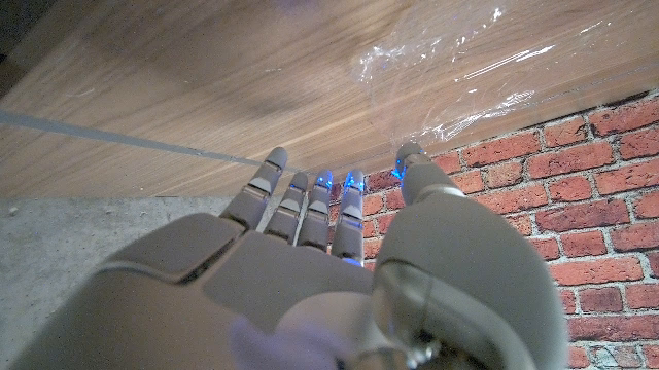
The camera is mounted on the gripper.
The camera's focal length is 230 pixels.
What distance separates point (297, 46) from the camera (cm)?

15.1 centimetres

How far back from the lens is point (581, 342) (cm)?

60.7 centimetres

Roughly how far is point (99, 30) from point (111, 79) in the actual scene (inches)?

1.5 inches

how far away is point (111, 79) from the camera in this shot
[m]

0.141 metres

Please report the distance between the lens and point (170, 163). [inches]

11.5 inches

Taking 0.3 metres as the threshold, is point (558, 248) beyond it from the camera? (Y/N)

Y

